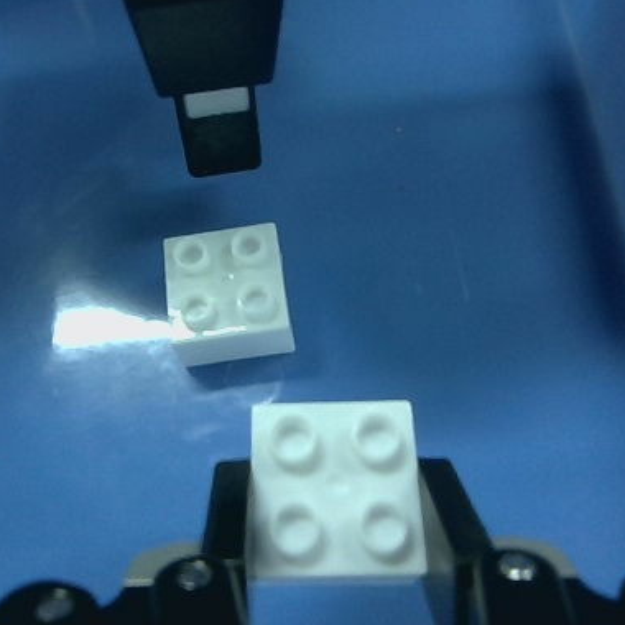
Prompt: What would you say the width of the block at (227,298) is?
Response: 1.2 inches

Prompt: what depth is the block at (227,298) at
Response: 8.1 inches

